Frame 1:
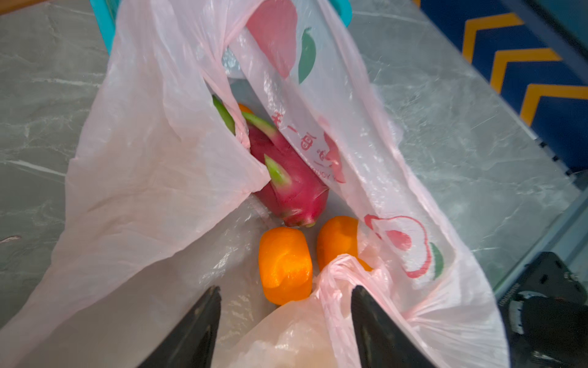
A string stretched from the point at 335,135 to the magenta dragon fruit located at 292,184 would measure 7 cm.
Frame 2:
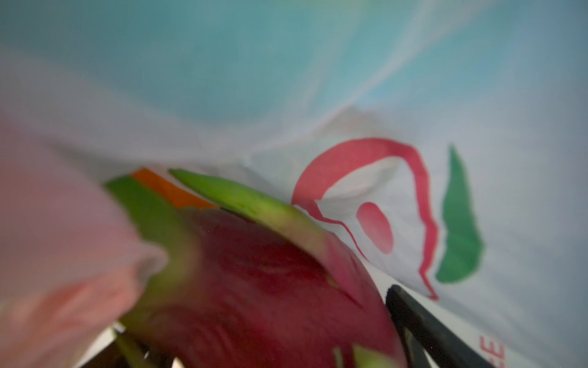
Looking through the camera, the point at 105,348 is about 6 cm away.
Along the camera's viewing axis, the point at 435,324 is 7 cm out.
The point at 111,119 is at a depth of 11 cm.
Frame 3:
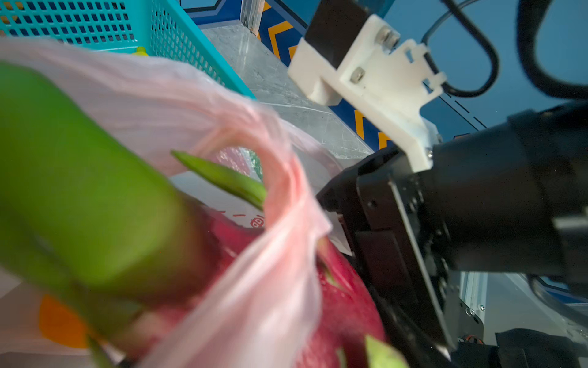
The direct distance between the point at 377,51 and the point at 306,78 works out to 3 cm.
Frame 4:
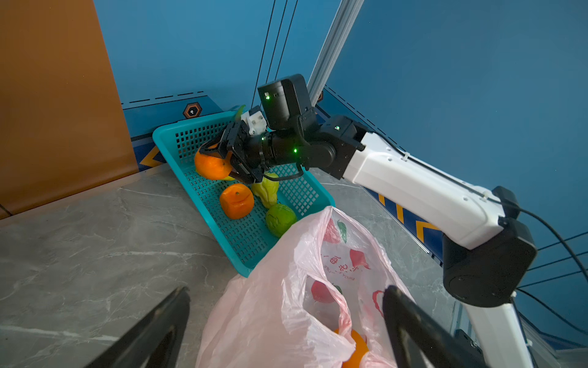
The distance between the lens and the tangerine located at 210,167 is 41 cm.
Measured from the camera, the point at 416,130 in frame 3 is 9 cm away.
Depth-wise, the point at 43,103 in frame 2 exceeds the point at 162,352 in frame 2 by 4 cm.
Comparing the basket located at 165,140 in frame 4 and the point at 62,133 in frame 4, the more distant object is the basket located at 165,140 in frame 4.
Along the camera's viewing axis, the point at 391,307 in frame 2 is 9 cm out.
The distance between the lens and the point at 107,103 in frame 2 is 11 cm.
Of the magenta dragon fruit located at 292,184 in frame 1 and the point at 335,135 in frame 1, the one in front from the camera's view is the point at 335,135 in frame 1.
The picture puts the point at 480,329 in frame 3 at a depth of 35 cm.
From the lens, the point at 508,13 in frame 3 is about 32 cm away.
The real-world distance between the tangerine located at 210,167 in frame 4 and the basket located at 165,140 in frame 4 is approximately 12 cm.
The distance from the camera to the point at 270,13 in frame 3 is 57 cm.
